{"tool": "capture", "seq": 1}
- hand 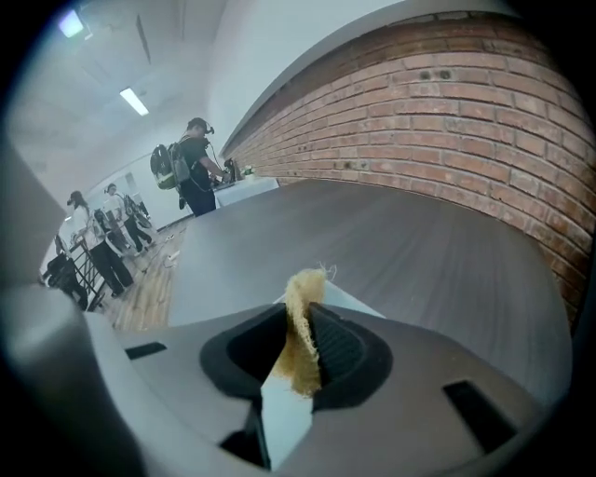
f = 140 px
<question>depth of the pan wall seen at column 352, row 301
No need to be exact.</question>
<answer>13 cm.</answer>
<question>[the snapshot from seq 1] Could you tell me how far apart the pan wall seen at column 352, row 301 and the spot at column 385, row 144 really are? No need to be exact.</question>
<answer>62 cm.</answer>
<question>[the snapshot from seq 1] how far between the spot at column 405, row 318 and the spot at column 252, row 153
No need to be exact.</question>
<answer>197 cm.</answer>
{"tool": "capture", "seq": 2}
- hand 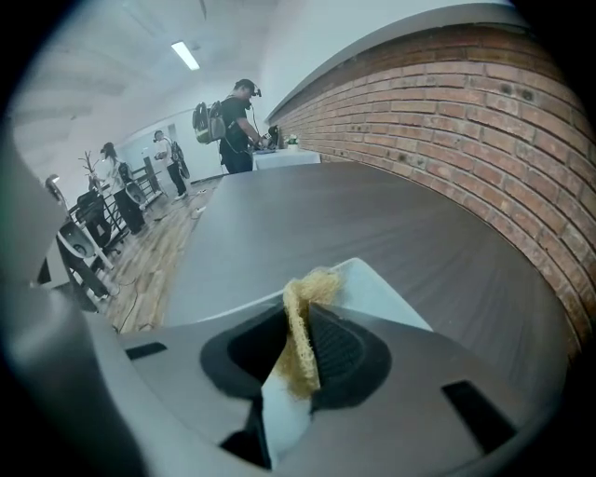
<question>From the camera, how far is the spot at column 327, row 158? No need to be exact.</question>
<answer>112 cm.</answer>
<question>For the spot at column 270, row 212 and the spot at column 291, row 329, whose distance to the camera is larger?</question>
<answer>The spot at column 270, row 212.</answer>
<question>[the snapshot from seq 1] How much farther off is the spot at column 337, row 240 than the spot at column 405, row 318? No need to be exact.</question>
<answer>16 cm.</answer>
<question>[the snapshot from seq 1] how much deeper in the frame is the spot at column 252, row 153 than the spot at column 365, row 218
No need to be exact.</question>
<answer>125 cm.</answer>
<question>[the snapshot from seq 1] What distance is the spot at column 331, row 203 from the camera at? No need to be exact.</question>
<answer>46 cm.</answer>
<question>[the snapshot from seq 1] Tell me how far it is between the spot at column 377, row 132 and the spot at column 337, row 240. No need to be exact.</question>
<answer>53 cm.</answer>
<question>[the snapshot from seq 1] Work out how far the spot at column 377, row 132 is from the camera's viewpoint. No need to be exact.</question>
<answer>46 cm.</answer>
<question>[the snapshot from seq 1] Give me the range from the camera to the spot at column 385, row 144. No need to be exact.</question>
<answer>46 cm.</answer>
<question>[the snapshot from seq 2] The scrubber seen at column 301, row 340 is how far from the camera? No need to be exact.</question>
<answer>9 cm.</answer>
